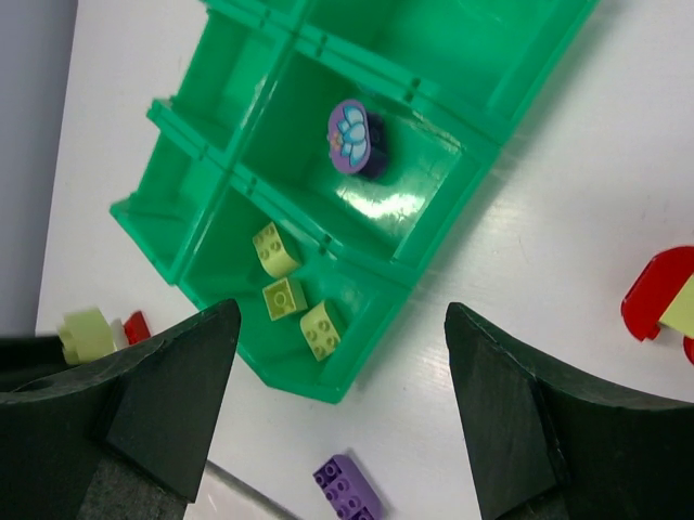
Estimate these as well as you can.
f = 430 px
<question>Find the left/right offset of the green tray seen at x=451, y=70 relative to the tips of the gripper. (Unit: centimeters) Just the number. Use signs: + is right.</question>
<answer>8.2</answer>
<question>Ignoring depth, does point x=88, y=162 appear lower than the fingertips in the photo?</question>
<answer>no</answer>
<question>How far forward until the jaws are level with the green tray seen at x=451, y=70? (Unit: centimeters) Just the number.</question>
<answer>25.8</answer>
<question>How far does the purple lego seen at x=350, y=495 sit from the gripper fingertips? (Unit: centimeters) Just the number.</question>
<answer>28.3</answer>
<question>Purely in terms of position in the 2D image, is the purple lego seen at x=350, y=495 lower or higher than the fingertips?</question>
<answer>lower</answer>
